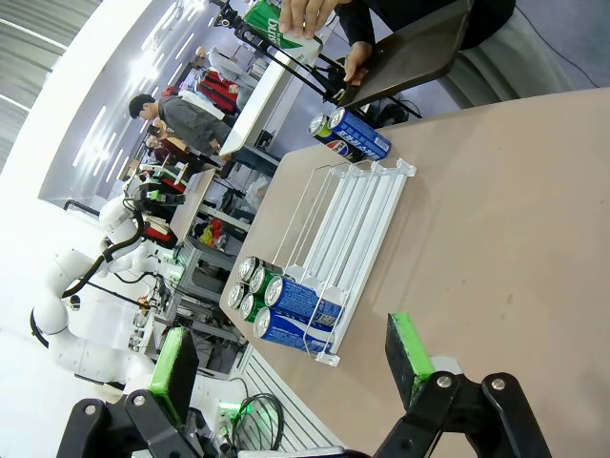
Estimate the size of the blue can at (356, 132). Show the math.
Actual size: about 13.8 cm
Endpoints: (333, 114), (387, 155)
Apparent size = sqrt((387 - 333)^2 + (155 - 114)^2) = 68 px
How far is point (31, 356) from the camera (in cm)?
216.9
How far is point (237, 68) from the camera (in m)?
4.094
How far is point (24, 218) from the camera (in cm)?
280.2
